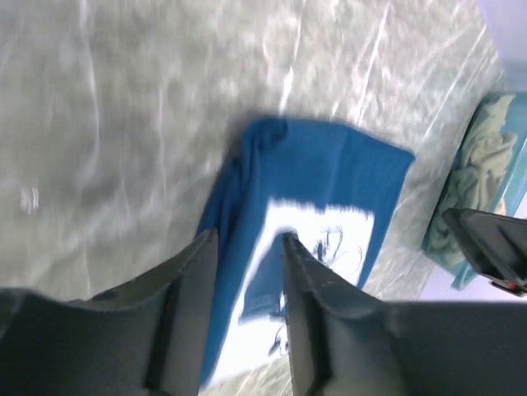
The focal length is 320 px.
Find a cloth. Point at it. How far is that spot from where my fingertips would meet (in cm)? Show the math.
Where the fingertips would meet: pixel (249, 238), depth: about 14.9 cm
Cloth: pixel (321, 181), depth: about 25.1 cm
Ahead = object depth - fingertip depth = 25.1 - 14.9 = 10.2 cm
Right of the fingertips: about 5.2 cm
Down from the fingertips: about -3.2 cm
Distance = sqrt(ahead^2 + right^2 + down^2) = sqrt(10.2^2 + 5.2^2 + (-3.2)^2) = 11.9 cm
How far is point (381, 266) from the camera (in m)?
0.498
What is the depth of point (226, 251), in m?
0.211
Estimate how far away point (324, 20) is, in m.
0.224
